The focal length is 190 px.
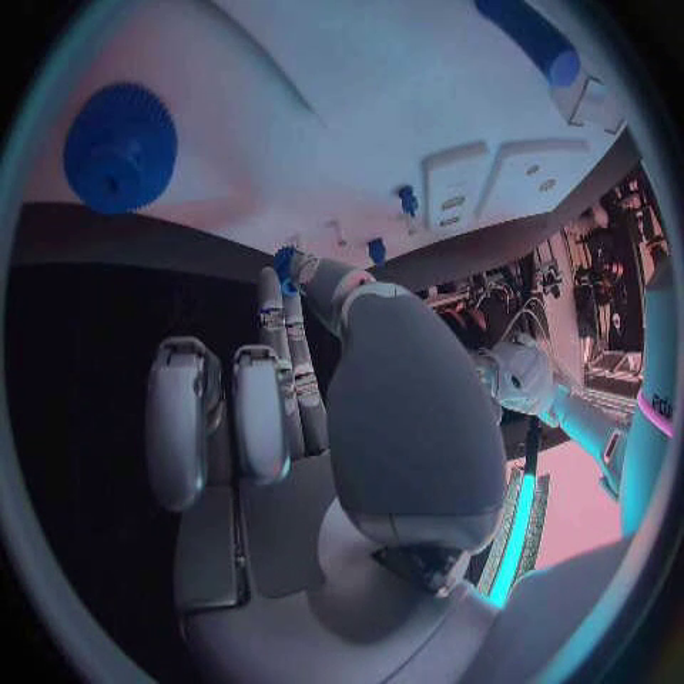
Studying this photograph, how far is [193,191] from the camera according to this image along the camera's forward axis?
0.280 ft

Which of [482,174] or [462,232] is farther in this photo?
[462,232]

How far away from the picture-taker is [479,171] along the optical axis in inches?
4.22

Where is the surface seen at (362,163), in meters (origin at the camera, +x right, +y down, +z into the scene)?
(0.017, -0.097, 0.108)

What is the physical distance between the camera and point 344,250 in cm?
22.8

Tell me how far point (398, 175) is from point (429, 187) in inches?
1.14

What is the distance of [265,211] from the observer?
13.0cm

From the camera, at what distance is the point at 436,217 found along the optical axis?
0.564 ft

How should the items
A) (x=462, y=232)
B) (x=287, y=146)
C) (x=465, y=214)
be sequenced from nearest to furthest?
(x=287, y=146), (x=465, y=214), (x=462, y=232)

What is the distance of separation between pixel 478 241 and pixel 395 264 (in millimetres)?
158

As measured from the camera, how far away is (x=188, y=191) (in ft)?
0.275

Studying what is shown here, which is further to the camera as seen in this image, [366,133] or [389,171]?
[389,171]

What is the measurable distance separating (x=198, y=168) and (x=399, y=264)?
0.320 meters

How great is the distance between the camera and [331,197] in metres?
0.136

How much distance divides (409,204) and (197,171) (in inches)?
6.10

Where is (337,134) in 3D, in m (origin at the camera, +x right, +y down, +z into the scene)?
(0.000, -0.092, 0.083)

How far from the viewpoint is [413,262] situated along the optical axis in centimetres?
33.2
